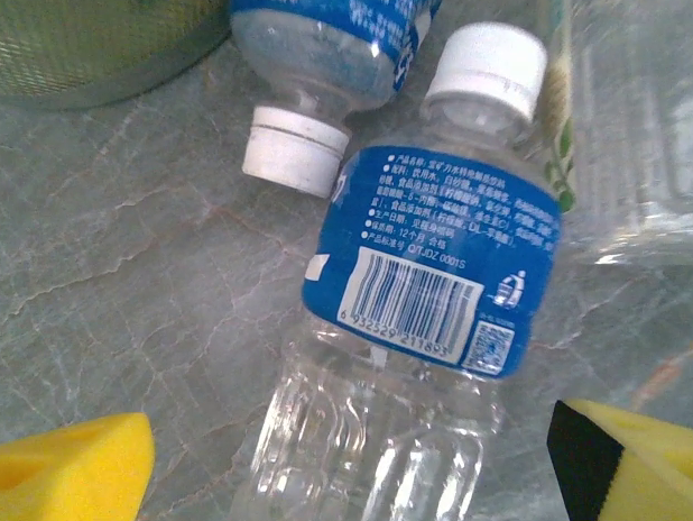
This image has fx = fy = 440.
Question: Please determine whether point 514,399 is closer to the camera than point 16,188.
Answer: Yep.

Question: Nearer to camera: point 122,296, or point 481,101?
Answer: Point 481,101.

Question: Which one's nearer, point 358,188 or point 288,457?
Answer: Point 358,188.

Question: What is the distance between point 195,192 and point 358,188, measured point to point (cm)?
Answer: 9.1 cm.

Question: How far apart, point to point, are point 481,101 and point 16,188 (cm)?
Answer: 19.3 cm.

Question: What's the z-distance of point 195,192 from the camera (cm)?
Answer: 17.6 cm.

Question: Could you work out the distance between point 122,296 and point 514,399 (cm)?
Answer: 15.5 cm.

